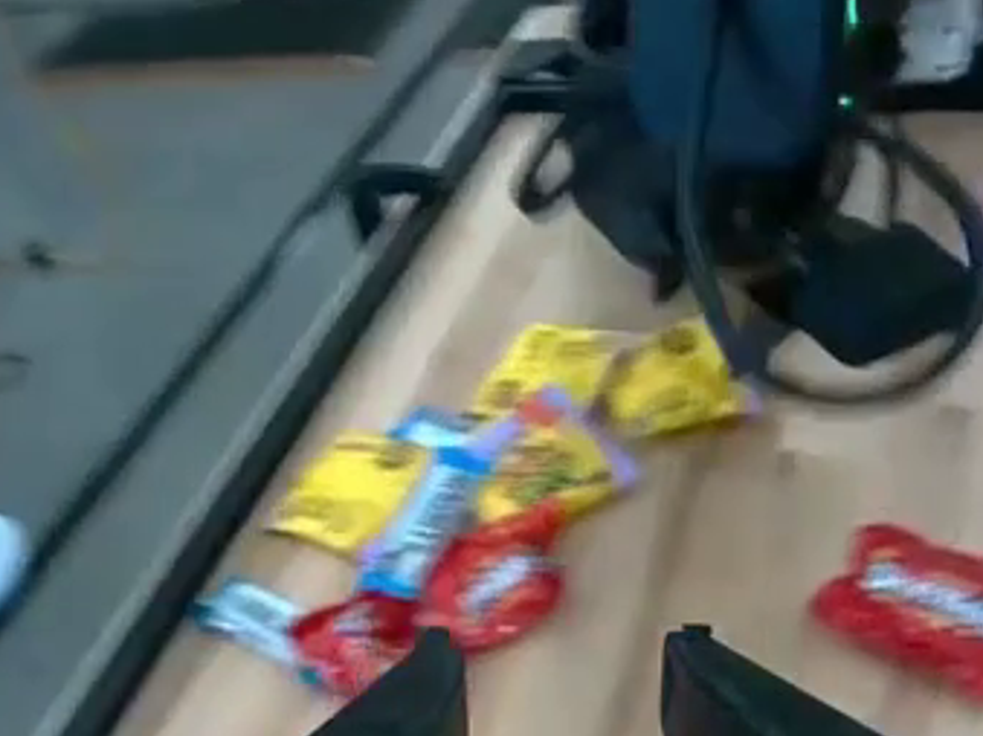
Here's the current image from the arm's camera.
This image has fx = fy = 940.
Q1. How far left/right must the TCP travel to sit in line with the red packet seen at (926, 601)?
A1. 17.8 centimetres right, roughly.

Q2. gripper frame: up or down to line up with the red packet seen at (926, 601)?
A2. Go down.

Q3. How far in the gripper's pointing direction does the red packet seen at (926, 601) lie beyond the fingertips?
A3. 26.4 centimetres more.

